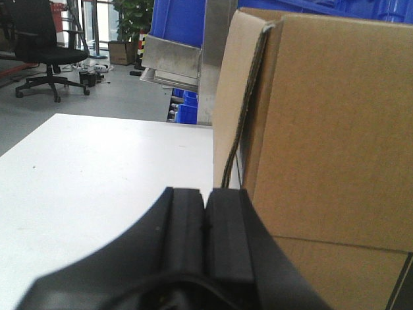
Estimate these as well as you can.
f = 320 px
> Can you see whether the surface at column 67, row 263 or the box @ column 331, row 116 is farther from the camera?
the surface at column 67, row 263
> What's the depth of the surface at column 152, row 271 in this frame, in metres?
0.069 m
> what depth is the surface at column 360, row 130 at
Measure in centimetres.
18.8 cm
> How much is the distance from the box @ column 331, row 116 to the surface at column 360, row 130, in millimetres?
19 mm
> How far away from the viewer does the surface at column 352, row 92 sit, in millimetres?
179 mm
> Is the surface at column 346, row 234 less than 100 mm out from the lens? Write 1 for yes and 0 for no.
0
